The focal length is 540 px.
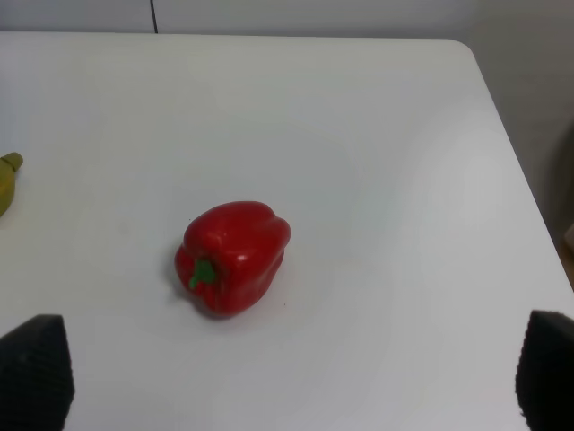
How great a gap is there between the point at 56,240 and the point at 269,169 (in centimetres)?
20.2

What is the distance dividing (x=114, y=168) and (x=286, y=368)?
0.27 m

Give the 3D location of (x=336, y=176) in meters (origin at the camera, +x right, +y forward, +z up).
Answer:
(0.050, 0.523, 0.041)

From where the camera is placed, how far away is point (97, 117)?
58.0 centimetres

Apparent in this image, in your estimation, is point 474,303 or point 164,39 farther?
point 164,39

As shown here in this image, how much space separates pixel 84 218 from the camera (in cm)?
48.5

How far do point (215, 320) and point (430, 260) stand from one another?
0.18 meters

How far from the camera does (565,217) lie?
0.97m

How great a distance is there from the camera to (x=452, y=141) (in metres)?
0.56

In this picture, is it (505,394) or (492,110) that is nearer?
(505,394)

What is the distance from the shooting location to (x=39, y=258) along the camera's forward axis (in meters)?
0.46

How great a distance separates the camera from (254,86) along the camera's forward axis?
618 millimetres

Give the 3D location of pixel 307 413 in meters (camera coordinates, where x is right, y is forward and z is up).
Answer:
(0.015, 0.371, -0.132)

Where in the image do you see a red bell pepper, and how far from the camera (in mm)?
(232,257), 371 mm

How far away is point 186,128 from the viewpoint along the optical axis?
56.9cm

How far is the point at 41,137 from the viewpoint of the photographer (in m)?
0.56

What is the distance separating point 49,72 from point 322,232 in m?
0.39

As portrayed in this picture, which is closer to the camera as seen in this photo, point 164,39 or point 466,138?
point 466,138
